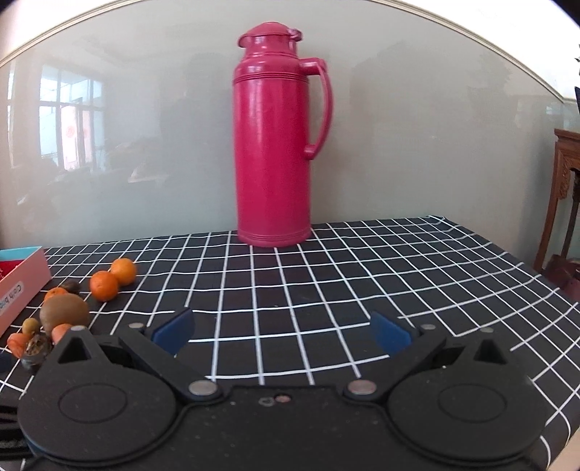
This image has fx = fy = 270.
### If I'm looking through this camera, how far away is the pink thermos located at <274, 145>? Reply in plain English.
The camera is 39.7 cm from the pink thermos located at <274, 145>.

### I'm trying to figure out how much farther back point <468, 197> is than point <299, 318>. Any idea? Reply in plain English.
Around 34.3 cm deeper.

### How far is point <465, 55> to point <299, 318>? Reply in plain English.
Close to 79.2 cm.

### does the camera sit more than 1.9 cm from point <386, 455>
yes

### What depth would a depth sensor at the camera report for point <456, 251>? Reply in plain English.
That's 40.7 cm.

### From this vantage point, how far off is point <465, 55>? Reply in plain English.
It's about 46.7 cm away.

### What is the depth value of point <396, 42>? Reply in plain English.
Looks like 44.6 cm.

